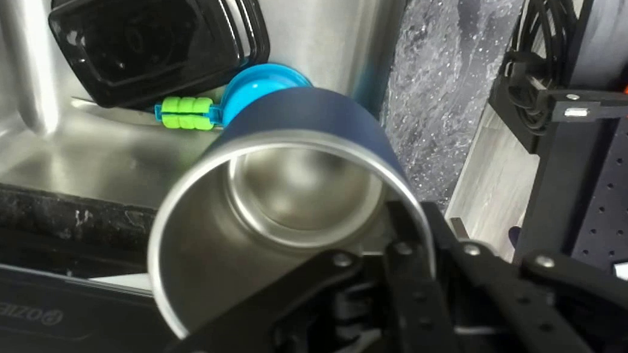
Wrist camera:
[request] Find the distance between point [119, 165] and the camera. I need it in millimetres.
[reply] 542 millimetres
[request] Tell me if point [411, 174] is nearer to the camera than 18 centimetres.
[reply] no
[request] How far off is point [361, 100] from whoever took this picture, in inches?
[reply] 19.4 inches
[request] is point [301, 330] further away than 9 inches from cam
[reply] no
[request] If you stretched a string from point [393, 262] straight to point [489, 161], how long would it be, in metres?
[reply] 1.286 metres
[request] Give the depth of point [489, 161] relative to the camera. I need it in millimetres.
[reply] 1301 millimetres
